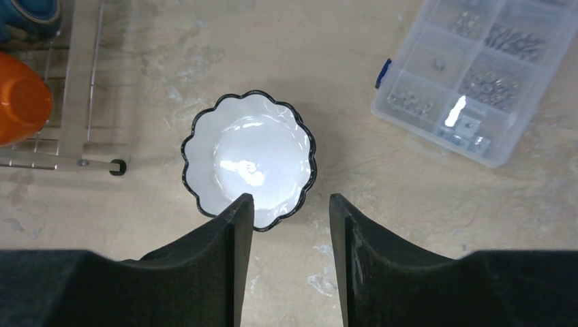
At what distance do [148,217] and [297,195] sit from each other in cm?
21.7

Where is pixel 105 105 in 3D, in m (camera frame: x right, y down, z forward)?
(-0.270, -0.090, 0.418)

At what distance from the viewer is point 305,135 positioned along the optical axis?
0.293m

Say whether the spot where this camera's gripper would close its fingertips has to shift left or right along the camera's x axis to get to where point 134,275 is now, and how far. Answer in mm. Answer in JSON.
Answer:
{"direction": "left", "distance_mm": 22}

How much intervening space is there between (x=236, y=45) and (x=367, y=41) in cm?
16.4

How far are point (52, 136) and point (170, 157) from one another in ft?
0.672

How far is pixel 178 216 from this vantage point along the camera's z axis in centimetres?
38.2

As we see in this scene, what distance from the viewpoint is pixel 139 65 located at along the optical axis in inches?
16.17

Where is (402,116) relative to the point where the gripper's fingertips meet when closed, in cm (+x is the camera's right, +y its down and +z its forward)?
(10.9, -6.8, 14.6)

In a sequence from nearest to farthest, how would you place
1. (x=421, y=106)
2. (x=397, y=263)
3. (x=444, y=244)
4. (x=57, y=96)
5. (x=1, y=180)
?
(x=397, y=263), (x=421, y=106), (x=444, y=244), (x=57, y=96), (x=1, y=180)

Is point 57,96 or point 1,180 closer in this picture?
point 57,96

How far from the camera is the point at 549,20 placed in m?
0.271

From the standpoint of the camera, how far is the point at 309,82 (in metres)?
0.356

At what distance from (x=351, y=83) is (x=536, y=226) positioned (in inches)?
9.60

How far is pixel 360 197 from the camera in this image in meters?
0.335

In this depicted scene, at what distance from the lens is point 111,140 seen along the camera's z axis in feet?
1.352

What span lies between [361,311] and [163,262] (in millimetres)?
54

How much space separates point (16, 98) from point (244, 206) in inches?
14.17

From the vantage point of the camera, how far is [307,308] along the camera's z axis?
33.9 cm

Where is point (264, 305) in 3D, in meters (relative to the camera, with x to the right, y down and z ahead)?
(-0.036, 0.163, 0.350)

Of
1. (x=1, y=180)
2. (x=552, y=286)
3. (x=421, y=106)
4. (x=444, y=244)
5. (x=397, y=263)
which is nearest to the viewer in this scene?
(x=552, y=286)

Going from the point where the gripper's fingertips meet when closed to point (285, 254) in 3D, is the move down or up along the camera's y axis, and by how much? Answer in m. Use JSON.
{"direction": "down", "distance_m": 0.086}

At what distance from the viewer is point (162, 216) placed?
0.387 m

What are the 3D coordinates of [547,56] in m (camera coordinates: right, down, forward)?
(0.233, -0.104, 0.270)

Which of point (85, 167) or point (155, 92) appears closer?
point (85, 167)

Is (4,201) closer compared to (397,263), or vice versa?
(397,263)

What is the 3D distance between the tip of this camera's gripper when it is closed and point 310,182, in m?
0.135
